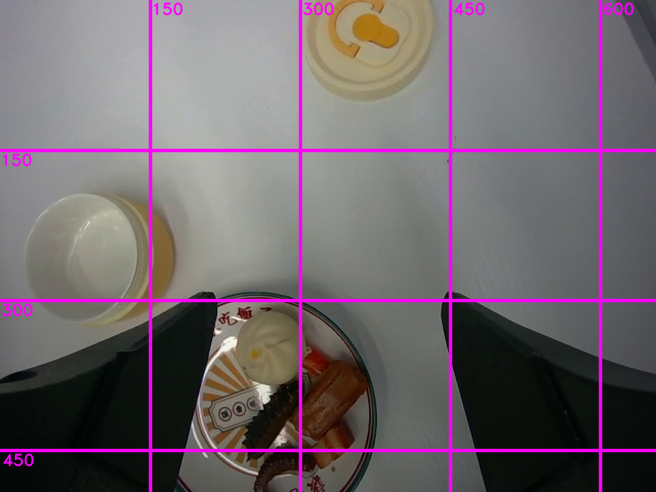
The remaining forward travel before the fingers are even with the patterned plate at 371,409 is 1 inch.
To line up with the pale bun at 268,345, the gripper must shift left.
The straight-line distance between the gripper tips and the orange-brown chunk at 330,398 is 8 inches.
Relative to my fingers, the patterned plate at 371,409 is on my right.
